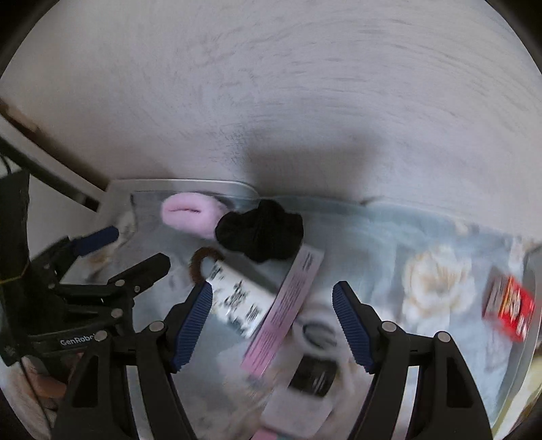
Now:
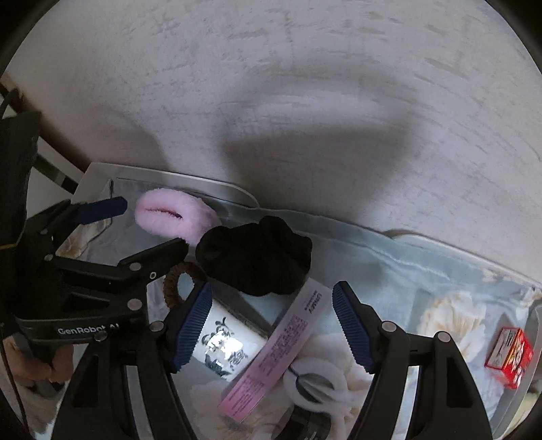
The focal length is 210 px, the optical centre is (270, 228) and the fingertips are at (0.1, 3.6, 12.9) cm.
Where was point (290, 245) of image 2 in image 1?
[285, 222]
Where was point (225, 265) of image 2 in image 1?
[237, 241]
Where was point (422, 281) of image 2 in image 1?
[400, 238]
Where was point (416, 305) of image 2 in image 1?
[398, 259]
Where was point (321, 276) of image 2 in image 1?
[313, 241]
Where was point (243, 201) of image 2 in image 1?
[246, 194]
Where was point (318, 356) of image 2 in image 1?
[319, 307]
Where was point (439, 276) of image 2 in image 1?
[416, 232]
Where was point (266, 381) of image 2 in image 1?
[278, 334]
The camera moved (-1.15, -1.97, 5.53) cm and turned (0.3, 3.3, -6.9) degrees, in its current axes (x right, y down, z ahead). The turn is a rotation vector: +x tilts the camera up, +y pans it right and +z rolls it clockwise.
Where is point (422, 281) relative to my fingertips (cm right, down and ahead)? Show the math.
Match in image 1: (400, 238)
Lens distortion: too large to triangulate
Depth ~ 14.9 cm
Right of the camera ~ 13.8 cm
Down from the camera ~ 4.9 cm
Offset = (right, down, depth) - fingertips = (13.8, 4.9, 14.9) - (0.1, 3.6, 12.9) = (13.7, 1.3, 2.0) cm
Is that point where the fingertips would close? no
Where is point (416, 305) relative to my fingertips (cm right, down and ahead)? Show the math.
Match in image 1: (398, 259)
Lens distortion: too large to triangulate
Depth ~ 14.3 cm
Right of the camera ~ 13.0 cm
Down from the camera ~ 6.9 cm
Offset = (right, down, depth) - fingertips = (13.0, 6.9, 14.3) - (0.1, 3.6, 12.9) = (12.9, 3.3, 1.4) cm
Is that point where the fingertips would close? no
